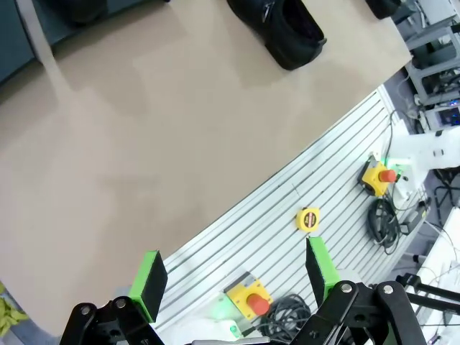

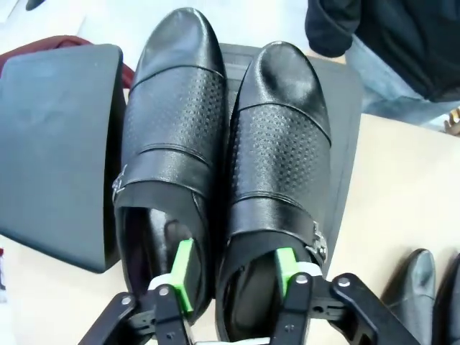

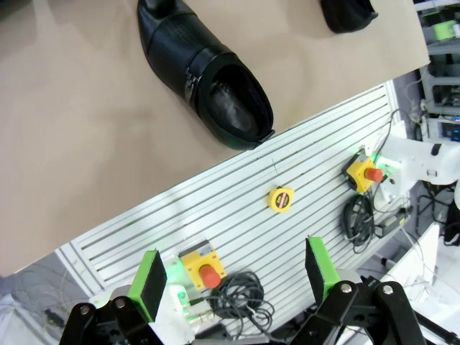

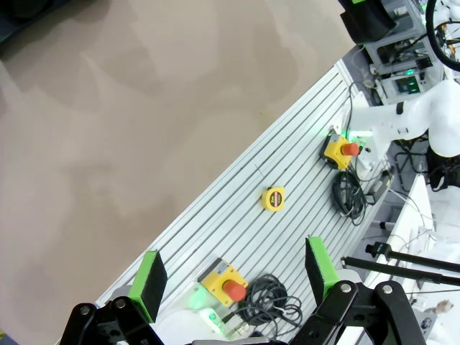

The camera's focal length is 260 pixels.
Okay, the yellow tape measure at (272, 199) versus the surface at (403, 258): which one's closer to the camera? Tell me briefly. Closer: the yellow tape measure at (272, 199)
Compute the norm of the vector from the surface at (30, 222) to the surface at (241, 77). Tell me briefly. Roughly 41.9 cm in a straight line.
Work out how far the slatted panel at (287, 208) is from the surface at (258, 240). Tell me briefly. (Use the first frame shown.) Best guess: 10.7 cm.
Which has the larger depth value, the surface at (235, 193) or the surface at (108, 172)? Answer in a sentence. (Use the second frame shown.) The surface at (108, 172) sits farther back.
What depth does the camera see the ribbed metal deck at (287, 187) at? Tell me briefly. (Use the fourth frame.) Looks like 68.6 cm.
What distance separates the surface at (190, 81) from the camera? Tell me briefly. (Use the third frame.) Roughly 29.5 cm from the viewpoint.
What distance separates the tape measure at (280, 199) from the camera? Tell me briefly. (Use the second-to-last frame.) Maybe 60.6 cm.
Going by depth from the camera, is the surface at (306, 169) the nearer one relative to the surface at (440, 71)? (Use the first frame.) yes
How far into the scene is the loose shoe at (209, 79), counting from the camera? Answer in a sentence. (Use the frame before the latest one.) It's roughly 28.5 cm from the lens.
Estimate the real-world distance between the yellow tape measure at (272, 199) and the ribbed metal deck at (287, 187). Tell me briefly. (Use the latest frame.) Around 8.1 cm, point to point.
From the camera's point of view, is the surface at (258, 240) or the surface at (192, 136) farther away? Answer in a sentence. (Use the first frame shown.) The surface at (258, 240), it's more distant.
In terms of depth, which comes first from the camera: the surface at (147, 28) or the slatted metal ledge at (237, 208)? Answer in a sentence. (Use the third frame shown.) That's the surface at (147, 28).
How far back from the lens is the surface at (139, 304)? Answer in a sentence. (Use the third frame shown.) It's about 10.1 cm away.
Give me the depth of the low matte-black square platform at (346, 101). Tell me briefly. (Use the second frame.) Around 22.3 cm.
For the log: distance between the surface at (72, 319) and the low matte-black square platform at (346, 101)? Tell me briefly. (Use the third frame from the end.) About 47.0 cm apart.
